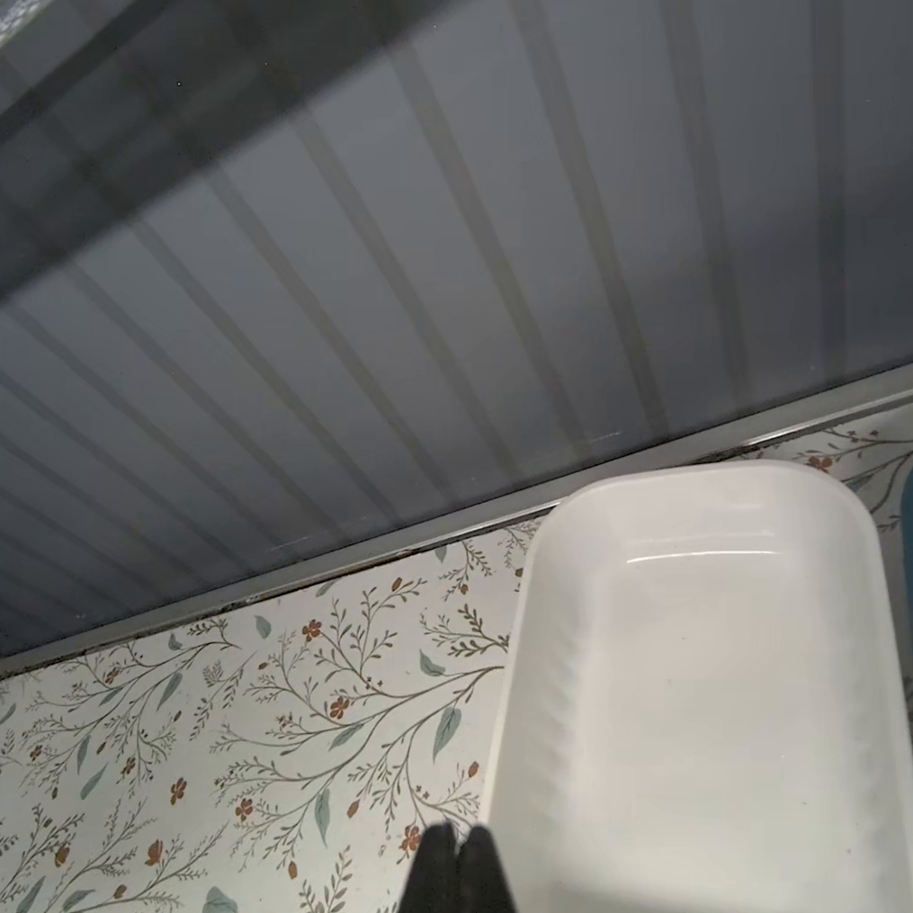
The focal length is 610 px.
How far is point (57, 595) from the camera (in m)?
0.629
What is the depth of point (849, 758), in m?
0.269
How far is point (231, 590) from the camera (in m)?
0.578
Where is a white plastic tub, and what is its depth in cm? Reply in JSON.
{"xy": [704, 822], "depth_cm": 28.5}
